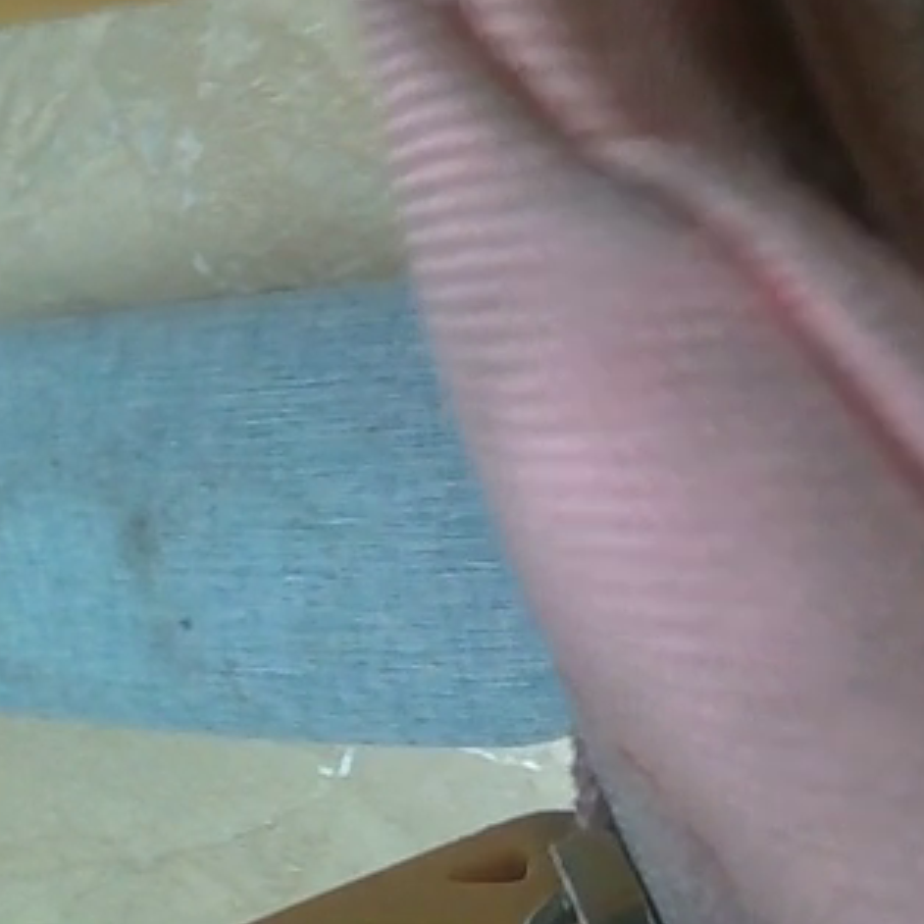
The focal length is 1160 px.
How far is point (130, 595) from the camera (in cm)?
15.7
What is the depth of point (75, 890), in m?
0.210
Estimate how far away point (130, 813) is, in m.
0.204
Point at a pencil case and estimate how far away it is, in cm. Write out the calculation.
Location: (172, 513)
Endpoints: (151, 311), (193, 730)
Span in pixels = sqrt((193 - 151)^2 + (730 - 311)^2) = 421 px
True span: about 5.7 cm
Depth = focal length * true span / span in pixels = 1160 * 5.7 / 421 = 15.7 cm
